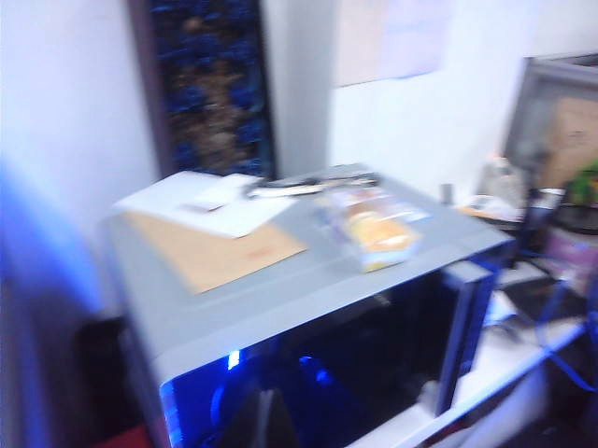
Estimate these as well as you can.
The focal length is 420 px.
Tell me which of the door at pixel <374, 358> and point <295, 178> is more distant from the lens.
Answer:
Point <295, 178>.
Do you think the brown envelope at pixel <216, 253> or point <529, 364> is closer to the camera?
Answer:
The brown envelope at pixel <216, 253>.
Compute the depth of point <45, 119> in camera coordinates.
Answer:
74.8 cm.
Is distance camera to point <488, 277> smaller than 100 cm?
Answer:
Yes.
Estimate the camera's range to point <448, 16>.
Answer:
89.1 cm.
